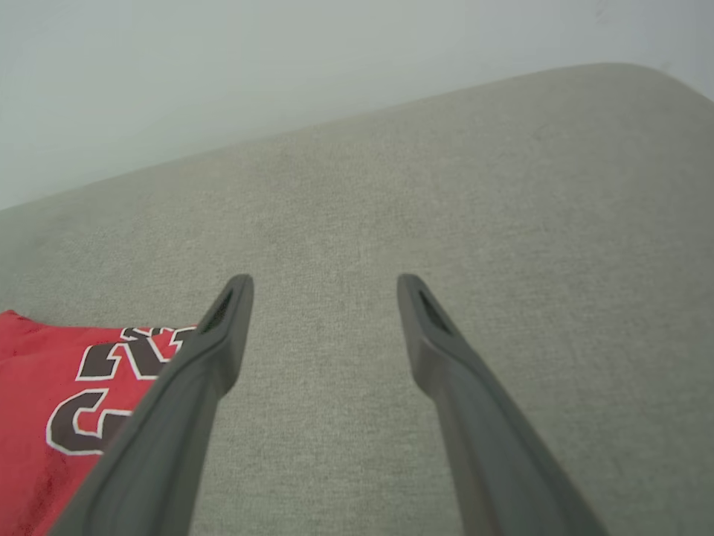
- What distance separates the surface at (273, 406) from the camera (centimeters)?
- around 21.2 centimeters
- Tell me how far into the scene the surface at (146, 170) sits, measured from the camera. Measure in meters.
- around 0.464 meters
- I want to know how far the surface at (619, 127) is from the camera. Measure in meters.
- around 0.315 meters
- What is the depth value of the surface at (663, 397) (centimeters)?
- around 18.5 centimeters
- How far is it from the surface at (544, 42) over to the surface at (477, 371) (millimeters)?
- around 621 millimeters
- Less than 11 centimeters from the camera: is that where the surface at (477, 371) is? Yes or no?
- yes
